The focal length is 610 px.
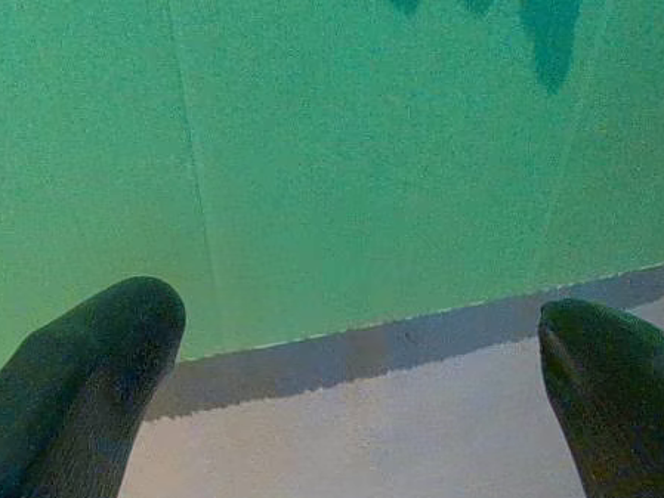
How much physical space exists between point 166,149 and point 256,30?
0.135 feet

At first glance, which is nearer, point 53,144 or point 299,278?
point 53,144

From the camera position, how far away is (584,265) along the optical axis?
9.73 inches

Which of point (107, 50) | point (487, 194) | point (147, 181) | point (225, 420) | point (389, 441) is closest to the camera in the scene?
point (107, 50)

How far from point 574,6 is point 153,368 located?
152mm

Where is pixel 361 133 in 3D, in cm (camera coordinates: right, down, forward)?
(0.9, -3.4, 18.0)

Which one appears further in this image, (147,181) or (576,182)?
(576,182)

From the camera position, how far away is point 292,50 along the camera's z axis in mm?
159

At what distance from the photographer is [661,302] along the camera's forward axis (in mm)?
290

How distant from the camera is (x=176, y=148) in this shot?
0.550 ft

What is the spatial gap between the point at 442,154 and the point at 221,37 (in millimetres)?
79

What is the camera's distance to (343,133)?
17.9 cm

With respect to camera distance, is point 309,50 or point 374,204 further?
point 374,204

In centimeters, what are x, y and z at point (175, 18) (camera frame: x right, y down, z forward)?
(-3.9, -5.7, 14.7)

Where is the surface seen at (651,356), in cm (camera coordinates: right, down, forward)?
(4.1, 1.4, 7.8)

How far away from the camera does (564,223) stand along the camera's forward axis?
0.227 meters

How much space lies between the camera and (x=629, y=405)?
7.7 centimetres

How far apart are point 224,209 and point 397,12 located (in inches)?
2.95

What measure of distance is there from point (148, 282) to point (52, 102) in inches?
3.16

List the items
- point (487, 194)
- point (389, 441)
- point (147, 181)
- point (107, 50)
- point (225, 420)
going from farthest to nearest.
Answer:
point (389, 441) > point (225, 420) > point (487, 194) > point (147, 181) > point (107, 50)

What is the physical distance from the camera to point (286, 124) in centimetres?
17.2

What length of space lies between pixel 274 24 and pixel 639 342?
0.115m

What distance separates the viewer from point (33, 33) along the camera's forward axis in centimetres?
14.0
